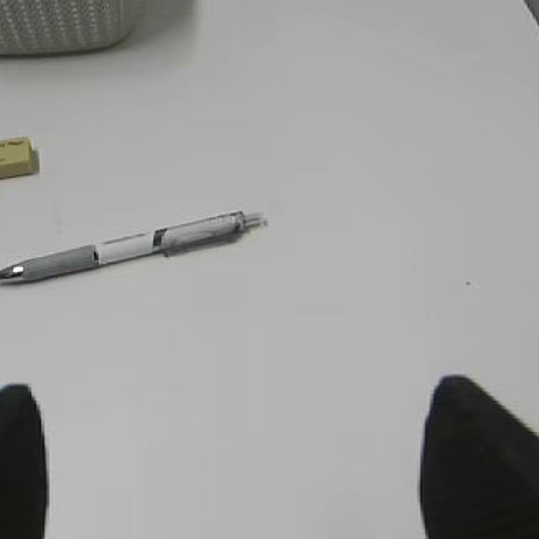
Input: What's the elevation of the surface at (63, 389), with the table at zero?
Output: Approx. 0.0 centimeters
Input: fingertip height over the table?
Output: Approx. 22.5 centimeters
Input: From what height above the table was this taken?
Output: Approx. 33.7 centimeters
